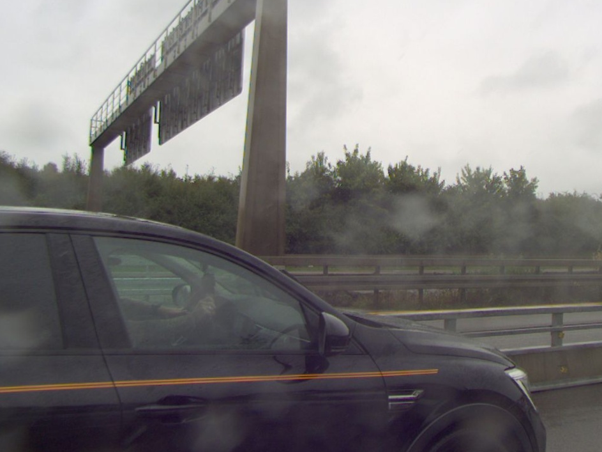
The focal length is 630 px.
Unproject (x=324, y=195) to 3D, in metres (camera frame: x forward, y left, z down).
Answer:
(44.84, -1.72, -2.06)

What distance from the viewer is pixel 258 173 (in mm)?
14377

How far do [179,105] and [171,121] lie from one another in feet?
4.21

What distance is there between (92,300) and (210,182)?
38297 millimetres

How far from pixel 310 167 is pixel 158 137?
1972cm

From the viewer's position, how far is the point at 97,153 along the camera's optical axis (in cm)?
3528

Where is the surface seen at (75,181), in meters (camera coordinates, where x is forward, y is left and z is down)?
(36.80, 12.90, -2.47)

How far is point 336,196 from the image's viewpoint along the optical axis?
45.1m

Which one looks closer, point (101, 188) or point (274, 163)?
point (274, 163)

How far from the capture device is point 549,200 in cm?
5275

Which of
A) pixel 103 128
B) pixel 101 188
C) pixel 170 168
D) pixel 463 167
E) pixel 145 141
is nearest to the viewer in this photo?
pixel 145 141

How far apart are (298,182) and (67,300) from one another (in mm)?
41564

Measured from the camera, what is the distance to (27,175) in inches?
1409

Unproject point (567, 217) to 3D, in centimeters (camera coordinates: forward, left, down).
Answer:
(5191, -2246, -71)

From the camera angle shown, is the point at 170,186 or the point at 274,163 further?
the point at 170,186

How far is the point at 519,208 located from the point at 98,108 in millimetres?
33627

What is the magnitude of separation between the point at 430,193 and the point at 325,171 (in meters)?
8.78

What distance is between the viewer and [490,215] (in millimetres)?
48811

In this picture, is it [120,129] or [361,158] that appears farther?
[361,158]

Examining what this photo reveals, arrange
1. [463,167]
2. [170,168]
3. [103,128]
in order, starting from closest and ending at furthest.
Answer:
[103,128]
[170,168]
[463,167]

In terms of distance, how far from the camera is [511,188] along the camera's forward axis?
172ft

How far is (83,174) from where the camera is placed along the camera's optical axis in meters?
37.4

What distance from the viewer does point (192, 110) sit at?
2192 centimetres
